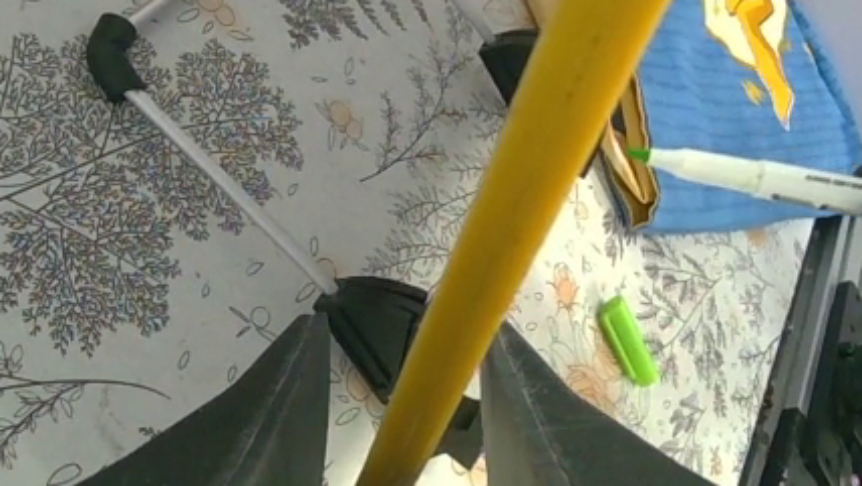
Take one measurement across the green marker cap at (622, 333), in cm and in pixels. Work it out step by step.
Real size ≈ 4.3 cm
Edges: (608, 300), (645, 385)
Apparent size = √((645 - 608)² + (385 - 300)²) = 93 px
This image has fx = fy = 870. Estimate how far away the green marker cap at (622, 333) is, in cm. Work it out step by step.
Depth = focal length · real size / apparent size = 870 · 4.3 / 93 = 40.2 cm
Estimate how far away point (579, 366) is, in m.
0.367
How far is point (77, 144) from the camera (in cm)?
22.8
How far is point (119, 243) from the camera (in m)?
0.229
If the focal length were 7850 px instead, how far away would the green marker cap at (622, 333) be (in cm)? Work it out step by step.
Depth = focal length · real size / apparent size = 7850 · 4.3 / 93 = 363.0 cm
